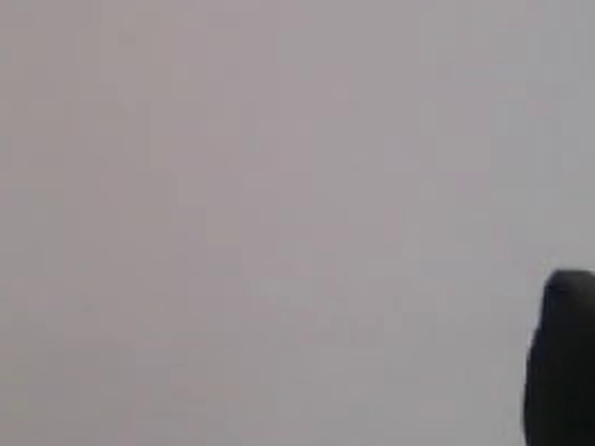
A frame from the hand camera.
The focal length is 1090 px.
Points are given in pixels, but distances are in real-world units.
Straight-line distance, pixel 125,63 to pixel 522,136: 22.4 centimetres.
The distance between the camera and pixel 274,156 comes out to 62.9 centimetres.
The image puts pixel 125,63 at a depth of 60.6 centimetres.
Straight-line distance, pixel 274,156 to pixel 143,305: 12.6 centimetres.
Seen from the camera, pixel 507,80 lies at a depth of 61.2 centimetres.
The distance from the camera to pixel 143,305 is 67.2 centimetres.
From the viewpoint of this photo, pixel 522,136 is 62.4 centimetres away.
